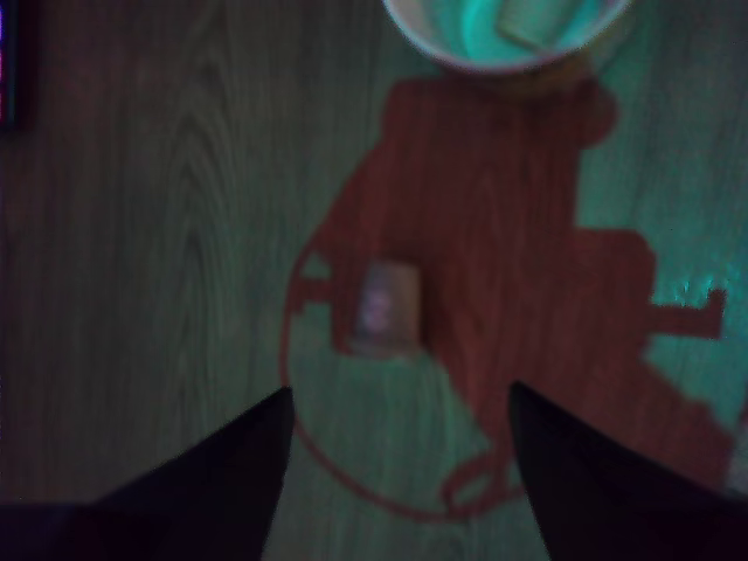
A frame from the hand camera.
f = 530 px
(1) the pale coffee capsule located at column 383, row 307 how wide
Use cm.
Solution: Approximately 2.9 cm
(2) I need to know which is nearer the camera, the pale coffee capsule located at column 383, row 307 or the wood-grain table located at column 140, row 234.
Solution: The pale coffee capsule
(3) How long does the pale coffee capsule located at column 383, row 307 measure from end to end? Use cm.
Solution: Approximately 4.4 cm
